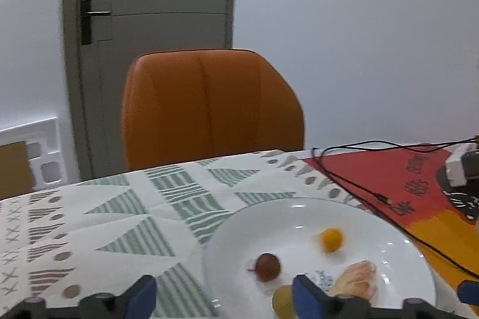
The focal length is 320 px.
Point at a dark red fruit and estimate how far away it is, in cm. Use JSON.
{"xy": [267, 266], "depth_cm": 26.8}
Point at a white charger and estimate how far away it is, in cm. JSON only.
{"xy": [460, 166], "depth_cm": 45.8}
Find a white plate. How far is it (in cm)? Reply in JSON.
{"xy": [391, 245], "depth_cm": 28.4}
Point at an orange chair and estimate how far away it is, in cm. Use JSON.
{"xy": [211, 108], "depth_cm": 74.8}
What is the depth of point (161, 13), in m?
1.343
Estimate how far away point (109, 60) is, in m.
1.354
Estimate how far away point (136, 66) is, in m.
0.621
